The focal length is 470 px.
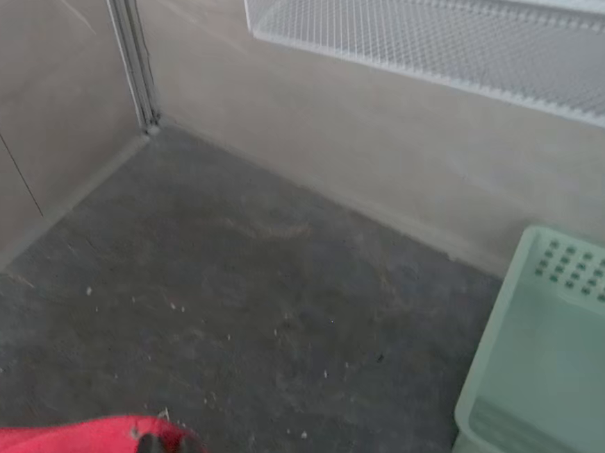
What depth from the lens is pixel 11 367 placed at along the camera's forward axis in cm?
54.6

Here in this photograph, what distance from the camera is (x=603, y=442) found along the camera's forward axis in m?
0.548

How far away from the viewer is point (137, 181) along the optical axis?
29.54 inches

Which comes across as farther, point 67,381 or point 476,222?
point 476,222

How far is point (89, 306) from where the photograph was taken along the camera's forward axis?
60.4 cm

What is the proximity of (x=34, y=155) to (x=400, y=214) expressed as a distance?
1.878ft

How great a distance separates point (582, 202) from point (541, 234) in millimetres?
58

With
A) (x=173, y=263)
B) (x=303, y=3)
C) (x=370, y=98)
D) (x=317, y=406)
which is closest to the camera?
(x=303, y=3)

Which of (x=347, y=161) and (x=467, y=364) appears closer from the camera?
(x=467, y=364)

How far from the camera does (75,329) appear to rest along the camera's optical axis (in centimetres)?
58.2

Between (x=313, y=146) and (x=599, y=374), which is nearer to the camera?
(x=599, y=374)

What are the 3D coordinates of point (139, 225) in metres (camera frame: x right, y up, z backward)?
(-0.255, 0.000, -0.692)

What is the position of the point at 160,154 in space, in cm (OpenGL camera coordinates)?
(-25.5, 12.0, -79.2)

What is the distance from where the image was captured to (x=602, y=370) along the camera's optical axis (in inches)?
23.23

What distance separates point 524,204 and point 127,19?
0.620 m

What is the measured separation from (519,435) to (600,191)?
0.233 m

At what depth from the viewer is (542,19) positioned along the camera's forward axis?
0.454m

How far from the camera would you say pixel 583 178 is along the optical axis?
53.4 cm

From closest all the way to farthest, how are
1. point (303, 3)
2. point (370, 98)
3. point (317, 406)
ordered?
point (303, 3)
point (317, 406)
point (370, 98)

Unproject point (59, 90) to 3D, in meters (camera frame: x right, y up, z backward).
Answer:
(-0.398, 0.210, -0.686)

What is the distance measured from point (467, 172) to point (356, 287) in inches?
7.13

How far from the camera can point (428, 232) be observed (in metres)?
0.681

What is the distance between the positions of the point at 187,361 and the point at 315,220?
0.264m
